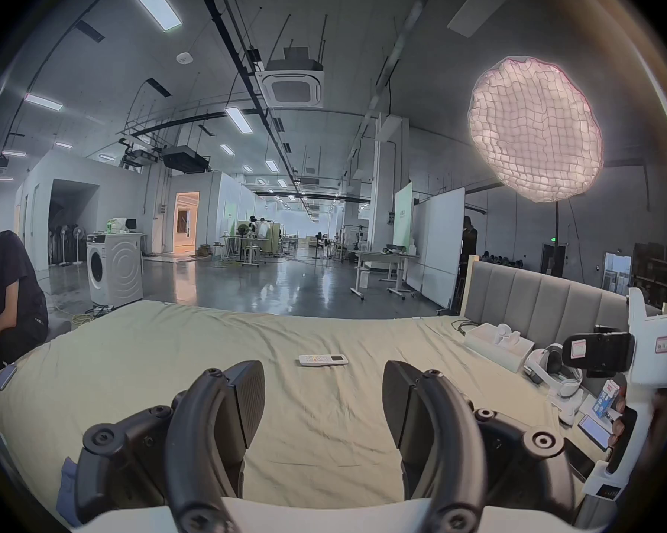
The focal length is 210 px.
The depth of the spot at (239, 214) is 6.90m.
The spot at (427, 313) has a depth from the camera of 2.75m.
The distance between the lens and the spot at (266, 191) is 6.96m.
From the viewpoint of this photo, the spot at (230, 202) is 6.64m away.
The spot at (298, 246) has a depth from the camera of 6.96m.
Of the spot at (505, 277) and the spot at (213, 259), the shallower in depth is the spot at (505, 277).
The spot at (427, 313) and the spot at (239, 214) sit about 6.73m from each other.
